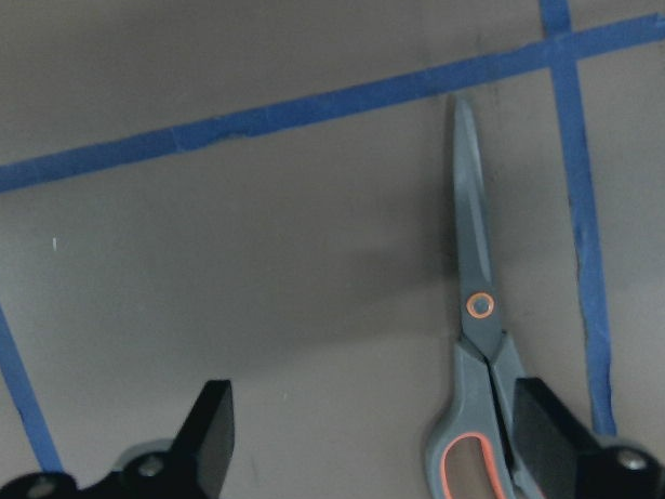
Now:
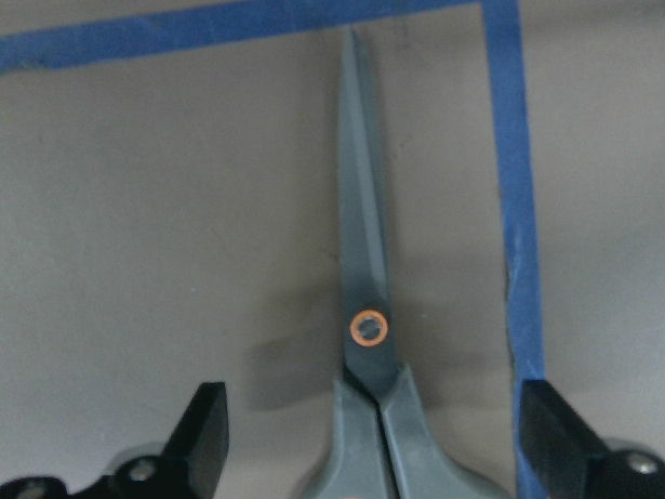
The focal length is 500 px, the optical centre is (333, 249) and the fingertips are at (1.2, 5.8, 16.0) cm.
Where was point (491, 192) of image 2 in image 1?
[563, 200]
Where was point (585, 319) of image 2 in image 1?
[639, 290]
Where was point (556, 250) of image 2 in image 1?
[613, 240]
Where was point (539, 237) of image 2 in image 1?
[600, 232]
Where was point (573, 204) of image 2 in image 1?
[624, 206]
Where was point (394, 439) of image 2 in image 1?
[501, 386]
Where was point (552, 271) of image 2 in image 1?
[611, 256]
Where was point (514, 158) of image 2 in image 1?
[579, 175]
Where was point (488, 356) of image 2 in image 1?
[566, 321]
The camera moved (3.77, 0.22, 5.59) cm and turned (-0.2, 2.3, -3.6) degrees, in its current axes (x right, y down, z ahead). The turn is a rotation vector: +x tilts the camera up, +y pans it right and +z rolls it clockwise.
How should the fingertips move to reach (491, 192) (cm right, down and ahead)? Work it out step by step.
In image 1: (563, 200)
Lens distortion: small
Corrected for the turn = (563, 200) rotated by (0.2, -2.3, 3.6) degrees = (542, 213)
Parallax in x = 542 - 491 = 51 px
Pixels from centre = 542 - 333 = 209 px
Depth = (focal length * move right - pixels from centre * move ahead) / parallax = (500 * 3.77 - 209 * 5.59) / 51 = (1885 - 1168.31) / 51 = 716.69 / 51 = 14.1 cm
Right of the camera = (x - centre x) * depth / focal length = (491 - 333) * 14.1 / 500 = 4.5 cm
Down from the camera = (y - centre y) * depth / focal length = (192 - 249) * 14.1 / 500 = -1.6 cm
Offset = (right, down, depth) - fingertips = (4.5, -1.6, 14.1) - (1.2, 5.8, 16.0) = (3.3, -7.4, -1.9) cm
Between the fingers? no
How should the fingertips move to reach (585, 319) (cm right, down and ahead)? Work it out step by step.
In image 1: (639, 290)
Lens distortion: small
Corrected for the turn = (639, 290) rotated by (0.2, -2.3, 3.6) degrees = (609, 305)
Parallax in x = 609 - 585 = 24 px
Pixels from centre = 609 - 333 = 276 px
Depth = (focal length * move right - pixels from centre * move ahead) / parallax = (500 * 3.77 - 276 * 5.59) / 24 = (1885 - 1542.84) / 24 = 342.16 / 24 = 14.3 cm
Right of the camera = (x - centre x) * depth / focal length = (585 - 333) * 14.3 / 500 = 7.2 cm
Down from the camera = (y - centre y) * depth / focal length = (319 - 249) * 14.3 / 500 = 2.0 cm
Offset = (right, down, depth) - fingertips = (7.2, 2.0, 14.3) - (1.2, 5.8, 16.0) = (6.0, -3.8, -1.7) cm
Between the fingers? no
